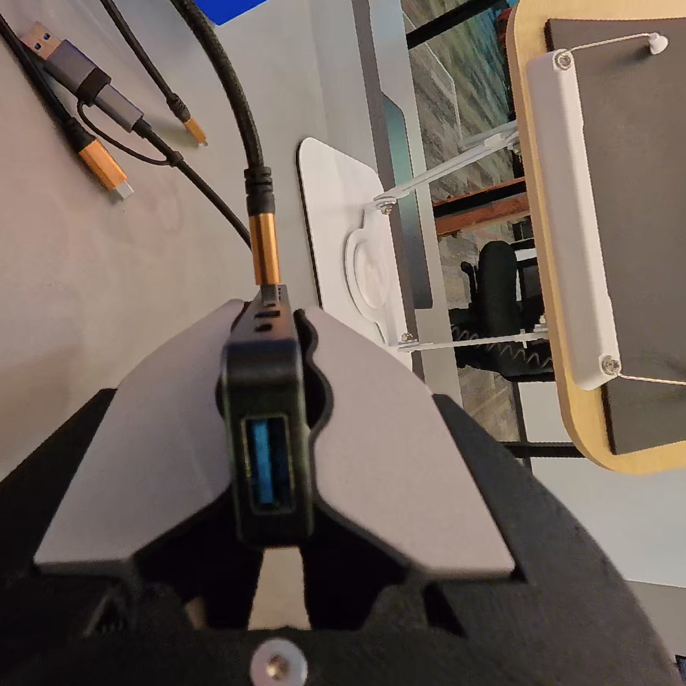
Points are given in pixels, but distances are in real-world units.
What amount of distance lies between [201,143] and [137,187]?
0.07 meters

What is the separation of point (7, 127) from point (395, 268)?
0.39 m

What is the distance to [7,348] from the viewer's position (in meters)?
0.16

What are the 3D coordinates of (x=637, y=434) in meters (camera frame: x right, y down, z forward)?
(0.187, 0.059, 0.337)

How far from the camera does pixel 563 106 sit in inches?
12.22

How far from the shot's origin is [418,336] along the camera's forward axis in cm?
55.9

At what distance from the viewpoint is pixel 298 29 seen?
0.40 m

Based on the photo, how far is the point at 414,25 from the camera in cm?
336.5

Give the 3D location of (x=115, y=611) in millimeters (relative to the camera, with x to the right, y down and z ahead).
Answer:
(-29, 34, 56)

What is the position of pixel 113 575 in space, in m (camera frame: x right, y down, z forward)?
(-0.031, 0.031, 0.058)

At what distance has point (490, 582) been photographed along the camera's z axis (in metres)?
0.07

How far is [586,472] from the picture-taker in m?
4.40

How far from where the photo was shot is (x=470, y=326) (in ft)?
6.42

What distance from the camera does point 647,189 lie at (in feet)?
1.14
